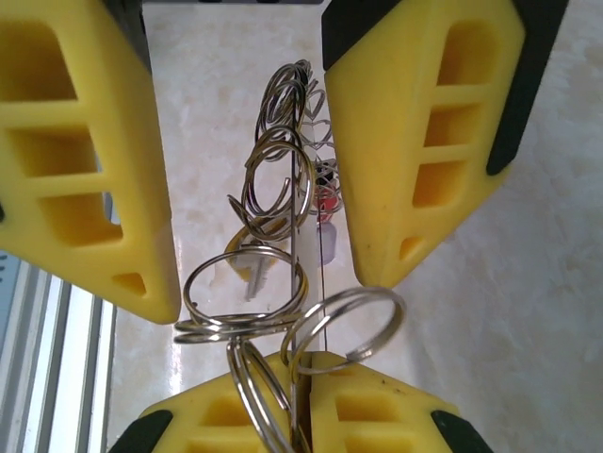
Which is closer to where the photo was taken from, the spot at (595,276) or the spot at (122,244)?
=> The spot at (122,244), it seems.
distance from camera to the spot at (141,346)? Round it.
=> Somewhere near 29 centimetres.
So which is further, the spot at (329,393) or the spot at (104,387)?
=> the spot at (104,387)
